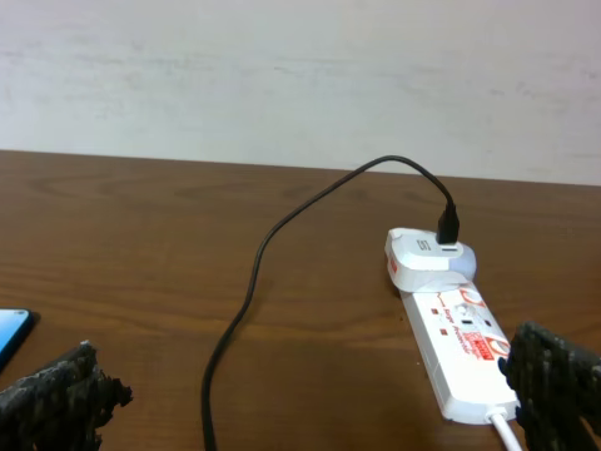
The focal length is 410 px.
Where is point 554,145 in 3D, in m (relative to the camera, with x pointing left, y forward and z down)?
(-0.382, 0.617, -0.120)

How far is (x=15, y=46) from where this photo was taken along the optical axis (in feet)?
1.770

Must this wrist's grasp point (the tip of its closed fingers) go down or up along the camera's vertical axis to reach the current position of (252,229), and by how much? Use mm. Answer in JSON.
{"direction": "up", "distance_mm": 29}

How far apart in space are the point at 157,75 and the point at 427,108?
1.266 feet

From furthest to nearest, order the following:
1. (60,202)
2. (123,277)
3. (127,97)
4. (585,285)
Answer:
(127,97)
(60,202)
(585,285)
(123,277)

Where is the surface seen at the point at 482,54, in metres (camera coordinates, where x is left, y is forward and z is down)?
(-0.246, 0.550, -0.231)

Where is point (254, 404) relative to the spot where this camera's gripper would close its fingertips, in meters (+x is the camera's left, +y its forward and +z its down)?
(0.029, 0.180, 0.087)

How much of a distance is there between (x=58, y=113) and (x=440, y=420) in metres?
0.622

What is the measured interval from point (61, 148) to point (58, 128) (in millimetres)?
31

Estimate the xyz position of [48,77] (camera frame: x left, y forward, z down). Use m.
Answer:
(0.356, 0.559, -0.210)

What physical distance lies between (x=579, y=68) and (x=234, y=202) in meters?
0.503

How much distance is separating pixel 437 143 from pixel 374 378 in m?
0.420

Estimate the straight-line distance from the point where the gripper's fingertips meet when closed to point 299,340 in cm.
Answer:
23.9

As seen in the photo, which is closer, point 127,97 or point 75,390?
point 75,390

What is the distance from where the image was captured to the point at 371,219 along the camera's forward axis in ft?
1.645

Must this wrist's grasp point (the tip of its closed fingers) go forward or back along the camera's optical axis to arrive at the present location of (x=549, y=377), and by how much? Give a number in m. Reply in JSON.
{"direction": "back", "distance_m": 0.018}

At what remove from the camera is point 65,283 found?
0.362m

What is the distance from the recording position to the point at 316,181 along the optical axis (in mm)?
589

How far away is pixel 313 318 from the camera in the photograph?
34.9cm

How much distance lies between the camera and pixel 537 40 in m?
0.541

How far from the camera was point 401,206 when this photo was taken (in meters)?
0.540

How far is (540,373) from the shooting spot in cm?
7.8

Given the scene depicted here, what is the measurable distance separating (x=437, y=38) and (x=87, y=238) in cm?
49.9

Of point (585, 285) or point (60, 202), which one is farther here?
point (60, 202)

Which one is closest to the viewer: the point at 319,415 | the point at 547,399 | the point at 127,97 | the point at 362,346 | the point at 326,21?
the point at 547,399

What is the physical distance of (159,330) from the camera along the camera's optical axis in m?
0.324

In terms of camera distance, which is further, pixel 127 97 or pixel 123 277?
pixel 127 97
